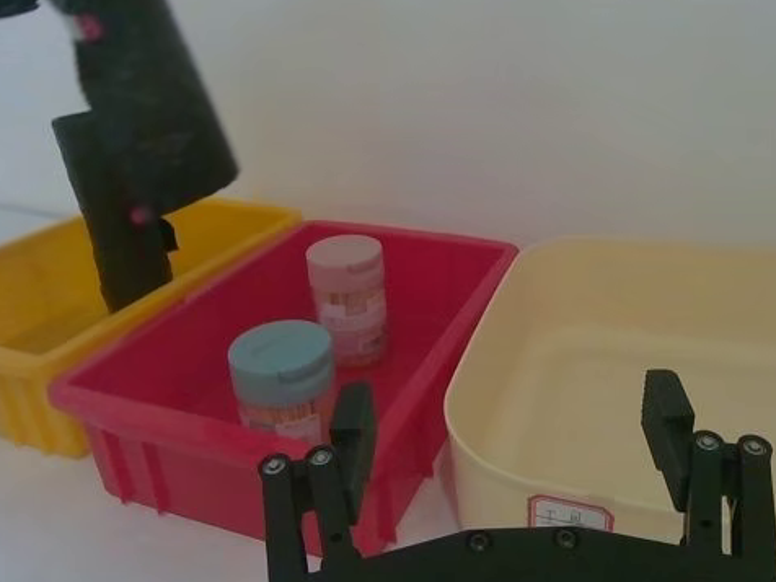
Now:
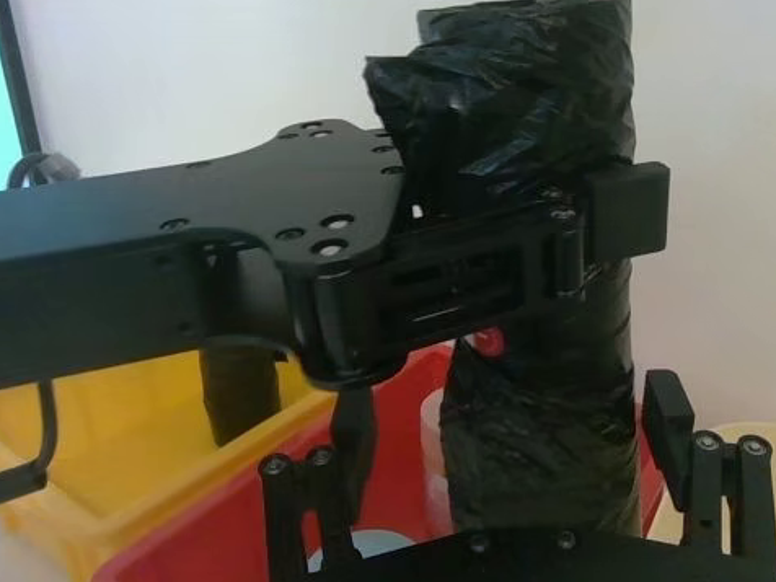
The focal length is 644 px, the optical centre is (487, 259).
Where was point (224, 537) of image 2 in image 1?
[154, 363]
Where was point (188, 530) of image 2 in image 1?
[124, 353]
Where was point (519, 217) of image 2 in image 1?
moved
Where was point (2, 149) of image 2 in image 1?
out of view
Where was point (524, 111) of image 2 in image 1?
moved
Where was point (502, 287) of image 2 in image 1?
moved
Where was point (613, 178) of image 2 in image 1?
moved
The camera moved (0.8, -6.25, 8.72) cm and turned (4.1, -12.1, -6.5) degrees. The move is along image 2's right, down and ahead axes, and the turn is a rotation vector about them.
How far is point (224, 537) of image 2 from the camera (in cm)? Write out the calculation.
In image 1: (154, 363)
Lens distortion: small
Corrected for the turn = (154, 363) rotated by (-4.1, 12.1, 6.5) degrees = (297, 372)
Shift in y = 372 - 537 = -165 px
Pixels from centre = 372 - 259 = 113 px
Depth = (focal length · move down - pixels from centre · move ahead) / shift = (644 · (-6.25) - 113 · 8.72) / (-165) = (-4025 - 985.36) / (-165) = -5010.36 / (-165) = 30.4 cm
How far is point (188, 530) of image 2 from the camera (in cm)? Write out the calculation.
In image 1: (124, 353)
Lens distortion: small
Corrected for the turn = (124, 353) rotated by (-4.1, 12.1, 6.5) degrees = (274, 359)
Shift in y = 359 - 530 = -171 px
Pixels from centre = 359 - 259 = 100 px
Depth = (focal length · move down - pixels from centre · move ahead) / shift = (644 · (-6.25) - 100 · 8.72) / (-171) = (-4025 - 872) / (-171) = -4897 / (-171) = 28.6 cm
